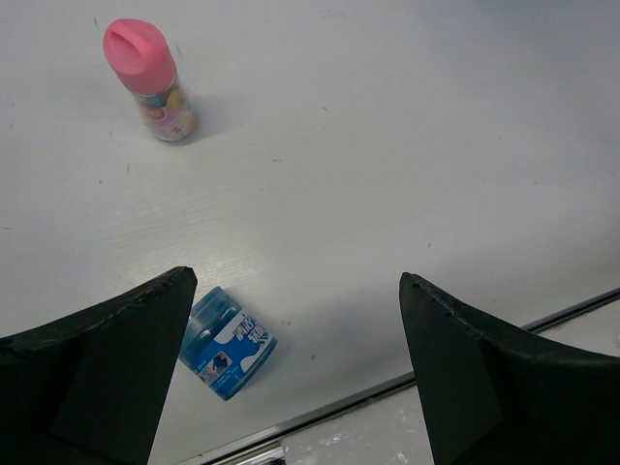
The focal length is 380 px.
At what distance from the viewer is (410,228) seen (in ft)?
1.276

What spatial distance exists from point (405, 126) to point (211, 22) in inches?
9.14

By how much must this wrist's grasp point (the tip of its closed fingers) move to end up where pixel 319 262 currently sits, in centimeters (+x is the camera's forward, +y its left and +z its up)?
(22.2, -1.5, -0.9)

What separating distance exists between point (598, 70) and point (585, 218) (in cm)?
18.6

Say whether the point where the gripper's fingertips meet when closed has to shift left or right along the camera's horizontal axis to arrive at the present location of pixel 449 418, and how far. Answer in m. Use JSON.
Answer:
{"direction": "right", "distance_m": 0.041}

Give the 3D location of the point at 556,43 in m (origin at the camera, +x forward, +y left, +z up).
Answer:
(0.449, -0.294, 0.230)

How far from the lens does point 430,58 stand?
0.423 m

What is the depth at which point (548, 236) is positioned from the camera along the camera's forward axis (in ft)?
1.337

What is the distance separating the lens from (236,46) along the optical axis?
39.6 cm

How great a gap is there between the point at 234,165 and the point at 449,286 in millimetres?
247

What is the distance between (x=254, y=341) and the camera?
0.299 m

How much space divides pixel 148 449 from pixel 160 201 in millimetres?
282

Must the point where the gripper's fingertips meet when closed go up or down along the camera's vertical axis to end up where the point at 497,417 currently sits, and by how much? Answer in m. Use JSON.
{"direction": "down", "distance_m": 0.017}

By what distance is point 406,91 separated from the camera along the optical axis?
0.413m

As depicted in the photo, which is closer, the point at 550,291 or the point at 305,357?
the point at 305,357

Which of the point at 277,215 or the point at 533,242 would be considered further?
the point at 533,242

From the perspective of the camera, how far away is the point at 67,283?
0.339m

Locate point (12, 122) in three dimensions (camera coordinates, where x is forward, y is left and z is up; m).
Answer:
(0.355, 0.281, 0.107)

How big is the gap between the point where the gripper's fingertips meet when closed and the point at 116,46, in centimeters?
21.2

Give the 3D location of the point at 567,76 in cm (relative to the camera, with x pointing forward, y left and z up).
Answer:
(44.3, -30.3, 18.8)

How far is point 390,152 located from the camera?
1.309 ft

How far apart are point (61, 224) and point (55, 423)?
0.332 meters

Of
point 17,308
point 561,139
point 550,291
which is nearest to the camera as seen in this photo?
point 17,308

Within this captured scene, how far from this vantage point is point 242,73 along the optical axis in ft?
1.287

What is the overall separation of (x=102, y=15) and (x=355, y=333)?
1.338ft

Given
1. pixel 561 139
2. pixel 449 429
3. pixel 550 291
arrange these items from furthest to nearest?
pixel 561 139 > pixel 550 291 > pixel 449 429

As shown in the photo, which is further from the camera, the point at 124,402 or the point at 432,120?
the point at 432,120
